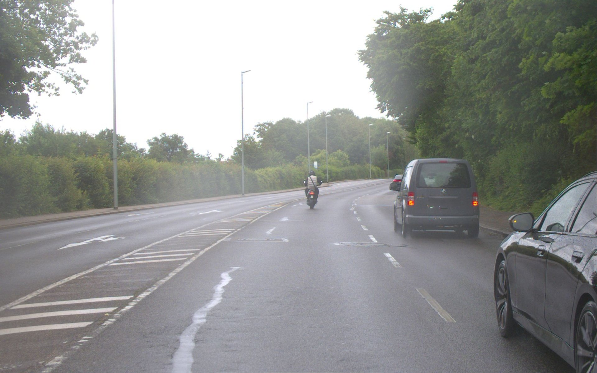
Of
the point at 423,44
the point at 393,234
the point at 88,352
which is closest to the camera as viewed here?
the point at 88,352

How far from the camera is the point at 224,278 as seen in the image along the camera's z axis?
13.7 meters

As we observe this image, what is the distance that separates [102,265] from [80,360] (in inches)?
305

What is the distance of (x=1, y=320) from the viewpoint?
9750mm

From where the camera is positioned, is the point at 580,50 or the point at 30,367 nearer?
the point at 30,367

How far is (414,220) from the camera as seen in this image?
24065 mm

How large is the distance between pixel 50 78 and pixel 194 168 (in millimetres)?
35014

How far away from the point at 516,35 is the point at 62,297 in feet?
60.9

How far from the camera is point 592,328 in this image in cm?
643

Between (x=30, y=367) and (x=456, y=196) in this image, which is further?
(x=456, y=196)

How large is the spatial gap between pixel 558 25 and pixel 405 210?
6192mm

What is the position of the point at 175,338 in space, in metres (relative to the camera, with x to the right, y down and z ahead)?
(-1.01, 1.30, 8.93)

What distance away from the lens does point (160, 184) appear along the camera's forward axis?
202ft

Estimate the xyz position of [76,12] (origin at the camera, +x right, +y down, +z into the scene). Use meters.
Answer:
(-7.75, -5.94, 37.52)

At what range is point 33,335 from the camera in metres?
9.02

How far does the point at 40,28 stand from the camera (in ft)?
115

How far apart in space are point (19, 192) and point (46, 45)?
7.33 metres

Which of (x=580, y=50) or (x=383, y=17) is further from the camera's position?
(x=383, y=17)

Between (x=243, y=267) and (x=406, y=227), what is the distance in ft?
29.8

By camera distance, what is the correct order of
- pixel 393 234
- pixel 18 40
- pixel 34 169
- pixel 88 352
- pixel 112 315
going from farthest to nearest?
pixel 34 169 → pixel 18 40 → pixel 393 234 → pixel 112 315 → pixel 88 352

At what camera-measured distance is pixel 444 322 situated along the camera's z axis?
9947 millimetres

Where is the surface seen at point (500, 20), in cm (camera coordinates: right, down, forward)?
(588, -466, 3076)

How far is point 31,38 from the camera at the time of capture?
3466 cm
